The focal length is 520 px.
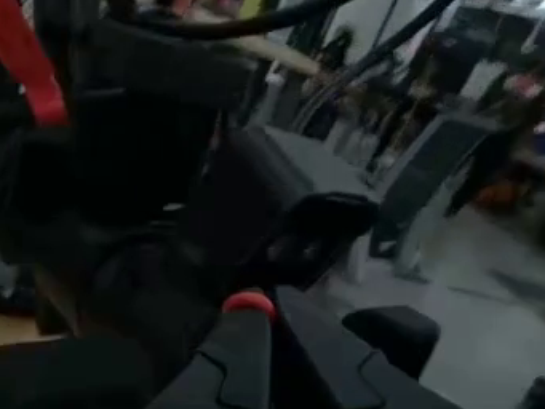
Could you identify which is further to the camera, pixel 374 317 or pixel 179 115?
pixel 374 317

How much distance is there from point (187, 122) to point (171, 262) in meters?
0.052

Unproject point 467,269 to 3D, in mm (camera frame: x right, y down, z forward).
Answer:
(1432, 484, 3994)

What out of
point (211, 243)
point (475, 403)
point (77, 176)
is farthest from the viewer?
point (475, 403)

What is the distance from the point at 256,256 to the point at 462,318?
3.198 meters

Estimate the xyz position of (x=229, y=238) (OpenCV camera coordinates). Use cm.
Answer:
(-1.5, 1.1, 17.0)

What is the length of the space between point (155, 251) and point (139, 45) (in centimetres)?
7.6

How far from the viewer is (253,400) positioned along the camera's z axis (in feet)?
0.198

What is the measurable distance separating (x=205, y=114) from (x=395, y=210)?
6.003ft

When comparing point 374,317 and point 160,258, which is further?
point 374,317

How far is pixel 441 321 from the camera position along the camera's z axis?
9.698 ft

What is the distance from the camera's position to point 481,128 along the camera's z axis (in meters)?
1.814

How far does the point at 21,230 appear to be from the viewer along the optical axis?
220 millimetres

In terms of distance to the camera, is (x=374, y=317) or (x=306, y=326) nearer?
(x=306, y=326)

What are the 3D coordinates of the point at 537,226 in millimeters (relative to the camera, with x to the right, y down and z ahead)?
(2457, 207, 5094)

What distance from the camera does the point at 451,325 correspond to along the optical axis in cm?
295.8

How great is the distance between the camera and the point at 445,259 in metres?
3.965

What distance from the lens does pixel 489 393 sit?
2437mm

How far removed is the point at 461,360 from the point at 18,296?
2521mm

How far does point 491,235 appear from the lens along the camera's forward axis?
5.246 meters

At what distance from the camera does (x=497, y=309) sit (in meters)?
3.482

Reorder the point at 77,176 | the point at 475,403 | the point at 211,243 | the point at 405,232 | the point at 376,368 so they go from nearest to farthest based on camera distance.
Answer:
the point at 376,368 → the point at 211,243 → the point at 77,176 → the point at 405,232 → the point at 475,403

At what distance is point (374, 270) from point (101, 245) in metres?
1.857
